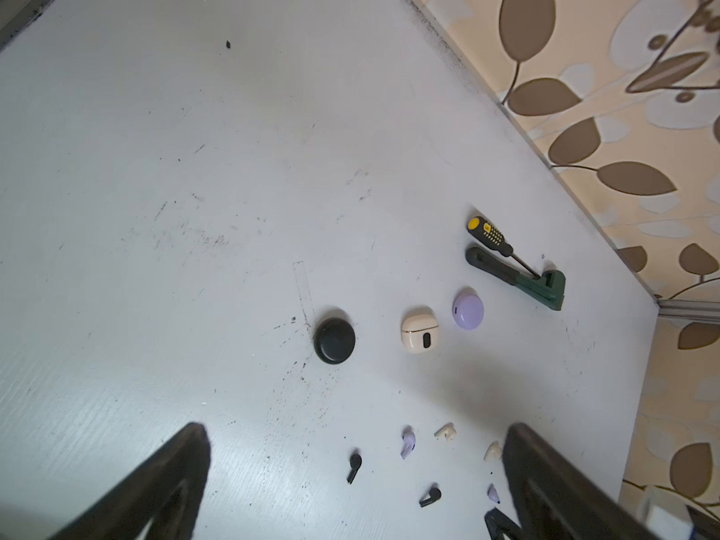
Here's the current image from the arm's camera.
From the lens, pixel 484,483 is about 0.460 m away.
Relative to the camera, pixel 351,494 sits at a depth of 0.361 m.
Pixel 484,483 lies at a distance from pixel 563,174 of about 0.535 m.
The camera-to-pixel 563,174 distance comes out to 0.586 m.
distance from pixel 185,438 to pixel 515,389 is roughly 0.532 m
